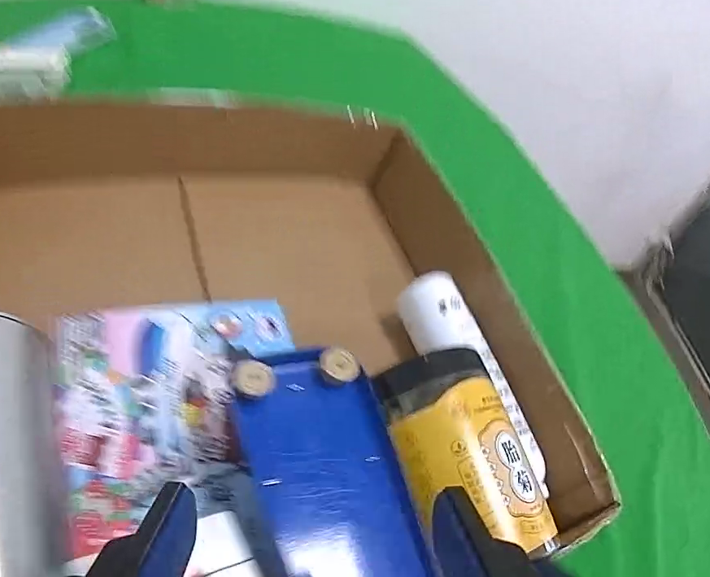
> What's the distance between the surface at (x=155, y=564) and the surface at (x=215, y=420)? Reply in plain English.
The direct distance between the surface at (x=155, y=564) and the surface at (x=215, y=420) works out to 139 mm.
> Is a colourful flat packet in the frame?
yep
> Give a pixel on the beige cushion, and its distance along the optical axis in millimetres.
I can't find the beige cushion in this picture.
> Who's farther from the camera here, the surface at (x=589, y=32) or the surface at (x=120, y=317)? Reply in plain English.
Of the two, the surface at (x=589, y=32) and the surface at (x=120, y=317), the farther is the surface at (x=589, y=32).
